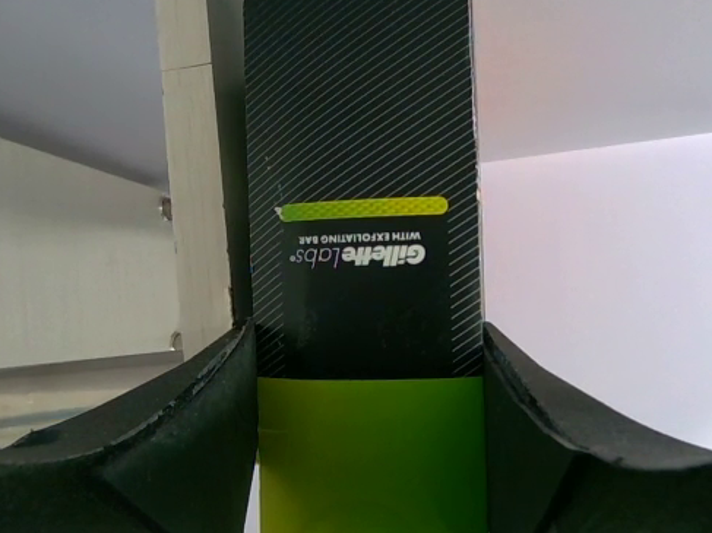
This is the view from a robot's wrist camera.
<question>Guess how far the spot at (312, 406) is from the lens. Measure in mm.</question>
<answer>about 131mm</answer>
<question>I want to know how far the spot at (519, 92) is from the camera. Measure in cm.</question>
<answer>about 50.8cm</answer>
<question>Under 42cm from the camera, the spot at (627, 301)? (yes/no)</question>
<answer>no</answer>
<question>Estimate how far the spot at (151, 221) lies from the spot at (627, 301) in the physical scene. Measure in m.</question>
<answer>about 0.581m</answer>
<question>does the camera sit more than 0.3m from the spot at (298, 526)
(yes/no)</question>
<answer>no</answer>
